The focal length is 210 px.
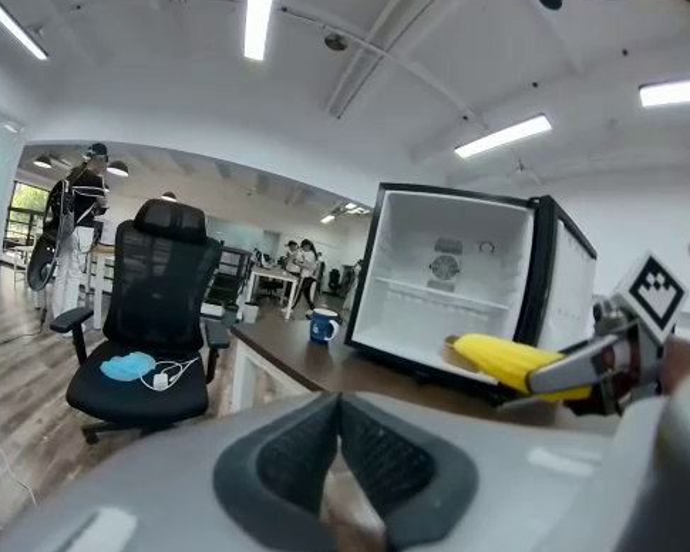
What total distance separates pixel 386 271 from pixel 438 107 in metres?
3.10

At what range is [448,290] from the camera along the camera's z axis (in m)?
0.69

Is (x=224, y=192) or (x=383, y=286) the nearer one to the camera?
(x=383, y=286)

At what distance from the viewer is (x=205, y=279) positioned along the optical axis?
3.208 feet

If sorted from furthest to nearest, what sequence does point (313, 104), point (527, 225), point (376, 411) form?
point (313, 104) → point (527, 225) → point (376, 411)

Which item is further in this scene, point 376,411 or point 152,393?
point 152,393

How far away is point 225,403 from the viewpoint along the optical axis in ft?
4.06

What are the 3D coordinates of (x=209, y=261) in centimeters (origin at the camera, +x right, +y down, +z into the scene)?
(-70.0, -8.4, 99.5)

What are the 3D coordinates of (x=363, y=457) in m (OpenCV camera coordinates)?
(0.009, 0.081, 0.078)

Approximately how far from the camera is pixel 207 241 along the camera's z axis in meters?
0.98

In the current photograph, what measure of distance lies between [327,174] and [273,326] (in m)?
3.10

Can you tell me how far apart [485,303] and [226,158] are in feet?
11.10

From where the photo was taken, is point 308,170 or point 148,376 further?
point 308,170

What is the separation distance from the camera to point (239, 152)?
2.65m

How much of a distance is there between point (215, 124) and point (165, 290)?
2.90 m

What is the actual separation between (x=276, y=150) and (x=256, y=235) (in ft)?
7.10

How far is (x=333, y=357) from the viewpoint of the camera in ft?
1.81

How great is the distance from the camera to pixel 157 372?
2.120 ft

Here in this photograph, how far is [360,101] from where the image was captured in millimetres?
2689

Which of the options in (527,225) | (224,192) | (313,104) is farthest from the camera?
(224,192)

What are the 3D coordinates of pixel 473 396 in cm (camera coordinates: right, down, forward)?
(32.4, 29.5, 44.9)

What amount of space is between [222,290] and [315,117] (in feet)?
10.03

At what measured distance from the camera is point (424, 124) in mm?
2842
